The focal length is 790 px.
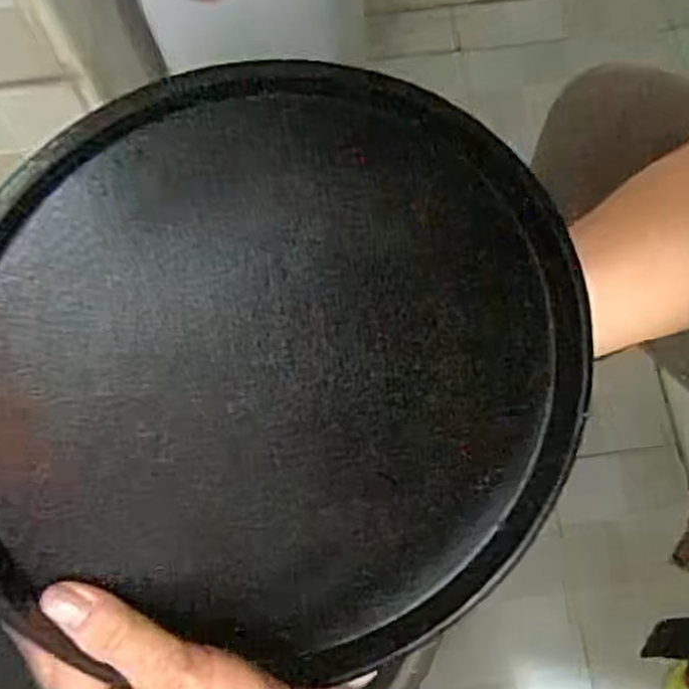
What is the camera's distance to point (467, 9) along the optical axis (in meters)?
1.154

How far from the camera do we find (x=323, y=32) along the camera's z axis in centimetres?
114.5

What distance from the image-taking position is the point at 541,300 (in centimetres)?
31.2

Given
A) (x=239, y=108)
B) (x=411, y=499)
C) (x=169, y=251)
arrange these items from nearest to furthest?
(x=239, y=108) < (x=169, y=251) < (x=411, y=499)

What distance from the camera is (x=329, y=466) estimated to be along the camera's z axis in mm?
331

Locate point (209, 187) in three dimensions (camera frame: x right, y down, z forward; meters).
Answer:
(-0.042, -0.048, 0.270)

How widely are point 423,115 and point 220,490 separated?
162mm

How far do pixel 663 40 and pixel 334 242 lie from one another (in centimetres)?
107.0

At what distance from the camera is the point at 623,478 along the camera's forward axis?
84.0cm

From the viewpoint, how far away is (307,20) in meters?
1.133

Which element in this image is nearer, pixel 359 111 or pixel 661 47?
pixel 359 111

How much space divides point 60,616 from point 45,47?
0.589m

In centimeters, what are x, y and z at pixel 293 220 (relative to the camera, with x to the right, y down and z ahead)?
(-1.7, -4.1, 28.5)

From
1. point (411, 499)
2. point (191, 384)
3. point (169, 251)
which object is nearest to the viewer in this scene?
point (169, 251)

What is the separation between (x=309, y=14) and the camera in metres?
1.128

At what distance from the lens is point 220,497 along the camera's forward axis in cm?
32.2

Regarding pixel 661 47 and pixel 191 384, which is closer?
pixel 191 384

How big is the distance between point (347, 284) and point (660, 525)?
25.40 inches

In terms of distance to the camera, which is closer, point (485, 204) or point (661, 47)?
point (485, 204)

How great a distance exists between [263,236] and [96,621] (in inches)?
5.82

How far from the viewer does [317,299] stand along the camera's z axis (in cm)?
30.4

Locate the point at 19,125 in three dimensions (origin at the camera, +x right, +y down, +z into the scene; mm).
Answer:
(-296, -196, 803)
